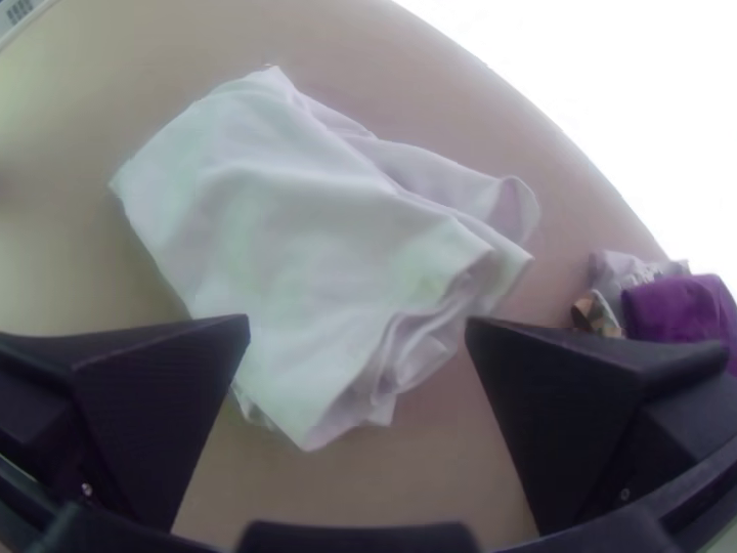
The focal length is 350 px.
From where the picture was taken, the spot at 486,164 is about 324 mm away.
From where the picture was taken, the spot at 167,435 is about 62 mm away.
From where the picture was taken, the spot at 633,226 is about 345 mm away.
From where the picture was taken, the spot at 495,24 is about 417 mm away.
From where the picture was taken, the spot at 394,414 is about 263 mm away.
From where the picture was taken, the spot at 277,60 is about 314 mm away.
The depth of the spot at 240,17 is 322 mm.
The distance separating the spot at 633,226 and the spot at 495,24 is roughly 365 mm.
